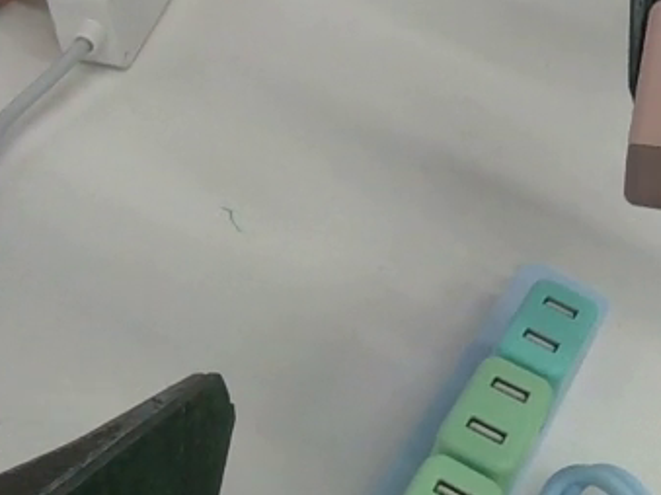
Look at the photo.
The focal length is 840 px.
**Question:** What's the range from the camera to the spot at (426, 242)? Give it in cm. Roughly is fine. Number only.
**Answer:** 40

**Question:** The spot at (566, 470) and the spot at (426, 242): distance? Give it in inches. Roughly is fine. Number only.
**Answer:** 6

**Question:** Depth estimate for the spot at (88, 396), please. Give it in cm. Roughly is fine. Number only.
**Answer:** 33

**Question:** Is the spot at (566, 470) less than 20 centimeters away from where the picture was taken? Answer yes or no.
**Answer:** No.

